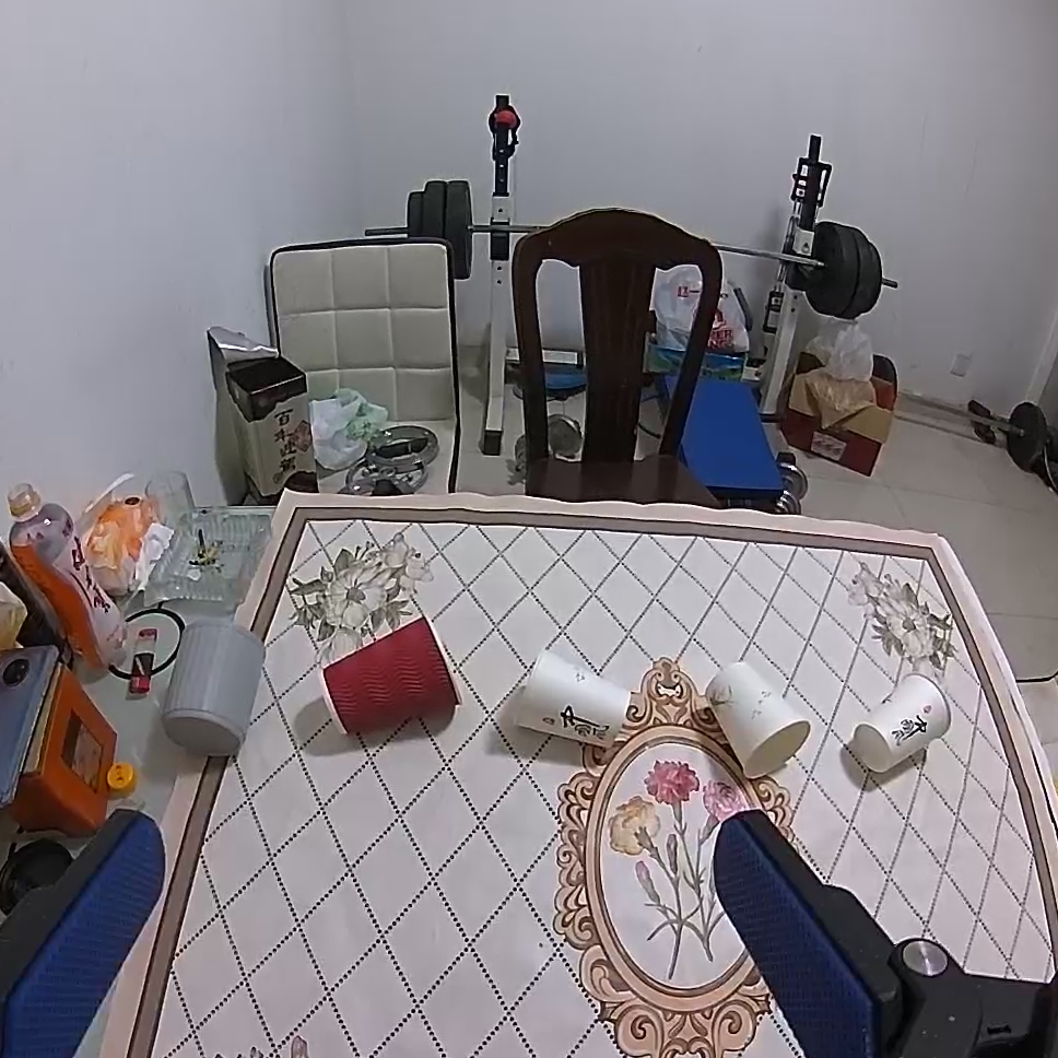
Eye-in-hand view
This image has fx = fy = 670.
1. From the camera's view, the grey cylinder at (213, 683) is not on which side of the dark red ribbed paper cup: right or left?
right
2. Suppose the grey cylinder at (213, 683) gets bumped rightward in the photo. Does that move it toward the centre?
yes
